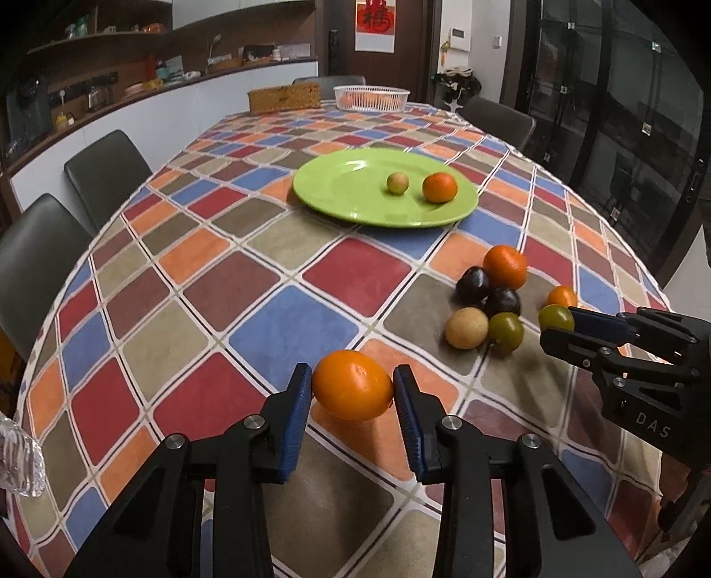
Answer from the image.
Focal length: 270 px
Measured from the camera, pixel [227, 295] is 20.2 cm away.
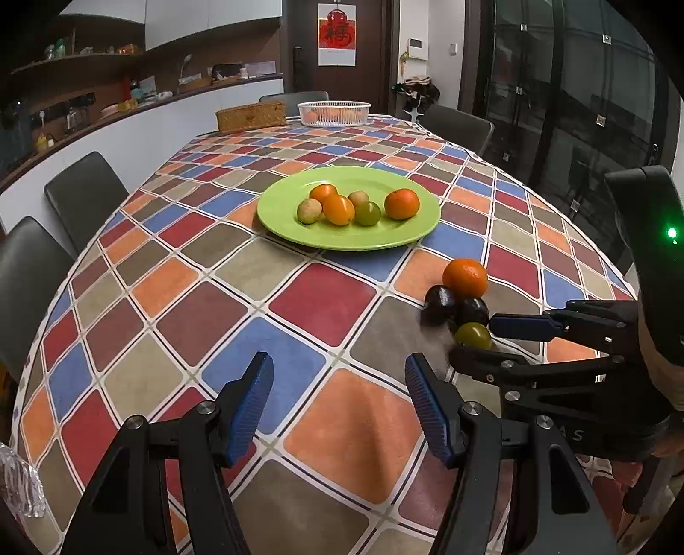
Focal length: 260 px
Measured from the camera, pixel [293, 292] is 22.0 cm away.
